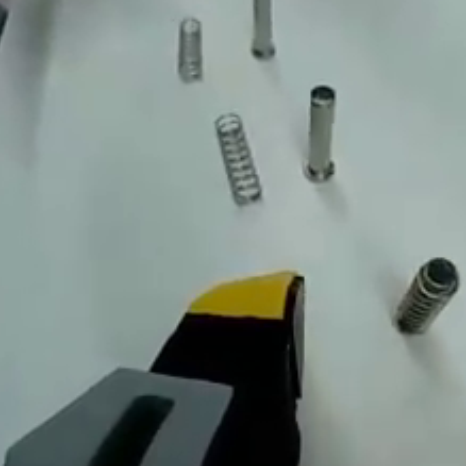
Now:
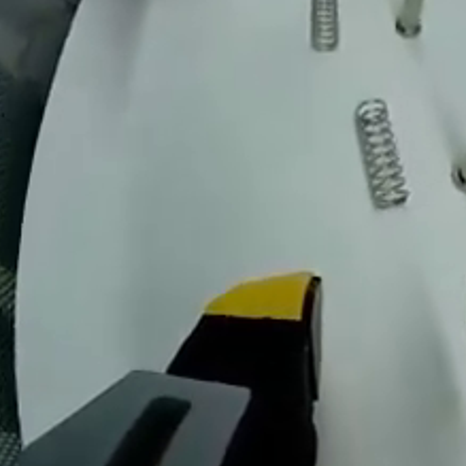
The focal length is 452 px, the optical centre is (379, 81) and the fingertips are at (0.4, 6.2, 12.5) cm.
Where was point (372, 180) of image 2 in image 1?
[234, 183]
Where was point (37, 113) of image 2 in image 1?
out of view
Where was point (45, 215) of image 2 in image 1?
out of view
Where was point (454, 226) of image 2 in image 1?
[306, 213]
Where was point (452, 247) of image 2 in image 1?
[306, 231]
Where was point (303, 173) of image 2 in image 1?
[178, 185]
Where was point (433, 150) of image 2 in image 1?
[287, 151]
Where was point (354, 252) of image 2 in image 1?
[223, 244]
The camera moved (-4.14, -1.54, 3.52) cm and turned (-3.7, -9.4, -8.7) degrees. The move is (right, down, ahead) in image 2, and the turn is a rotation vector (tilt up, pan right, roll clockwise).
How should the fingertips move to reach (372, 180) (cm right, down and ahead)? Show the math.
Match in image 1: (234, 183)
Lens distortion: too large to triangulate
Estimated depth ≈ 20.1 cm
Right of the camera = (x - centre x) · depth / focal length = (372 - 379) · 20.1 / 452 = -0.3 cm
Down from the camera = (y - centre y) · depth / focal length = (180 - 81) · 20.1 / 452 = 4.4 cm
Offset = (right, down, depth) - fingertips = (-0.3, 4.4, 20.1) - (0.4, 6.2, 12.5) = (-0.7, -1.8, 7.6) cm
Between the fingers? no
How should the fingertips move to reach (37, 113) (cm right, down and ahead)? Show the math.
Match in image 1: out of view, so can't triangulate
Estimated depth ≈ 21.4 cm
Right of the camera ≈ -20.6 cm
Down from the camera ≈ 1.9 cm
Offset = (right, down, depth) - fingertips = (-20.6, 1.9, 21.4) - (0.4, 6.2, 12.5) = (-21.0, -4.3, 8.9) cm
Between the fingers? no
